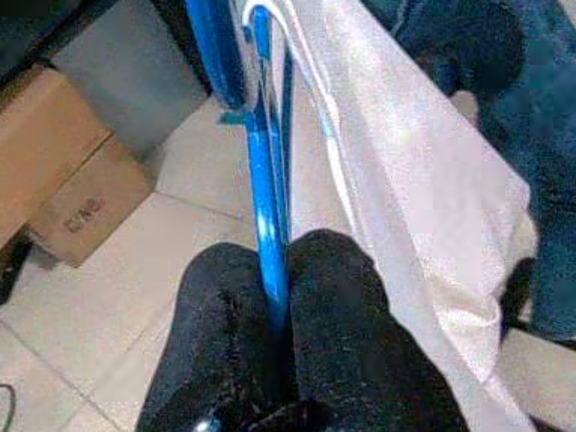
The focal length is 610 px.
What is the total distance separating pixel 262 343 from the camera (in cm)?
7.1

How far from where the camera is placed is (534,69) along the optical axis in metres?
0.455

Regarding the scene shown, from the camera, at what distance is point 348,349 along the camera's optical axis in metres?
0.067

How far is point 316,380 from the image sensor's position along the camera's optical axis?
65 millimetres

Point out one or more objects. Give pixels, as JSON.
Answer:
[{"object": "blue bar", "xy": [268, 158]}]

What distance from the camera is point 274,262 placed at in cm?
8.3

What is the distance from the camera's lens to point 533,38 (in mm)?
432

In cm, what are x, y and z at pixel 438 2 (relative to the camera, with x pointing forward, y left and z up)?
(41.7, -10.0, 14.3)

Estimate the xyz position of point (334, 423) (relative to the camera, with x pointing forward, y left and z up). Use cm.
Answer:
(6.0, -0.5, -2.1)

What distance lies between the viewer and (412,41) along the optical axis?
1.491 ft

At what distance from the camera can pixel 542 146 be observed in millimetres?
502
